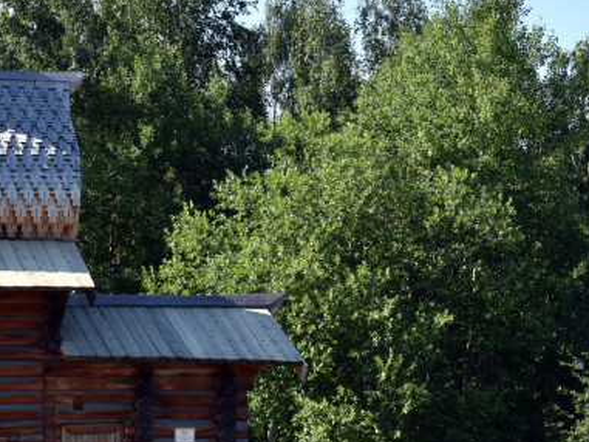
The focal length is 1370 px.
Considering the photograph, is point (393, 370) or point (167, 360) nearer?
point (167, 360)

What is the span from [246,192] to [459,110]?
6.04 metres

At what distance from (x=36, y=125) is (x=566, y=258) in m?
17.2

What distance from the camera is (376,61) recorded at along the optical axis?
172ft

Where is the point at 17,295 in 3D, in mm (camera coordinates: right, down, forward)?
(-4147, 1124, 20612)

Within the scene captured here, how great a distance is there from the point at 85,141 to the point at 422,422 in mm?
14384

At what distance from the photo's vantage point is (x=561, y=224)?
33966 millimetres

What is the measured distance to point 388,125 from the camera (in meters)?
36.4

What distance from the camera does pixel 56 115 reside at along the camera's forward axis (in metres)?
22.8

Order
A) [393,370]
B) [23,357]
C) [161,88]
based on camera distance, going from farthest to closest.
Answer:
[161,88] > [393,370] > [23,357]

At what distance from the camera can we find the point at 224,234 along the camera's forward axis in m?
33.0

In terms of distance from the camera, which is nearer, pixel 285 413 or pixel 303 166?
pixel 285 413

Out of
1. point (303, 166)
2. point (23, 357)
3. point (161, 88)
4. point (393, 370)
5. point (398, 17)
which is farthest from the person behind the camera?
point (398, 17)

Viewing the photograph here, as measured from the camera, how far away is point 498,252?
104ft

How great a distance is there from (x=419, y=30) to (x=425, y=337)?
2699 cm

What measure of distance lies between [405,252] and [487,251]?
220 cm

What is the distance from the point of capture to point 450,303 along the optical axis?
3126cm

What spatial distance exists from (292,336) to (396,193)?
424 cm

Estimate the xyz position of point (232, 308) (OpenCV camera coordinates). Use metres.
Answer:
(-1.03, 1.45, 22.77)

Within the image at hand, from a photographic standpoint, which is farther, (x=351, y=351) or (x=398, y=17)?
(x=398, y=17)

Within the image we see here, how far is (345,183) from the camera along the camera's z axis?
3043 centimetres

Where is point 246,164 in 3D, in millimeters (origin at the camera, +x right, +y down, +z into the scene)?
(-1496, -1764, 42803)

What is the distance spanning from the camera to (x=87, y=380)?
20914 mm
